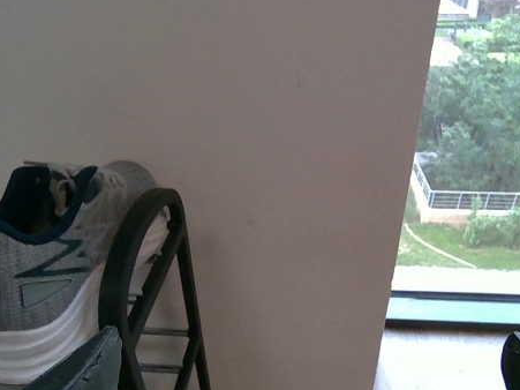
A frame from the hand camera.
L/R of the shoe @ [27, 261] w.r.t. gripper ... left
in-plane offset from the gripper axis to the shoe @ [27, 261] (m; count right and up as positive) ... (-0.17, -0.09)
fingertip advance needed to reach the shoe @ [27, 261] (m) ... 0.17
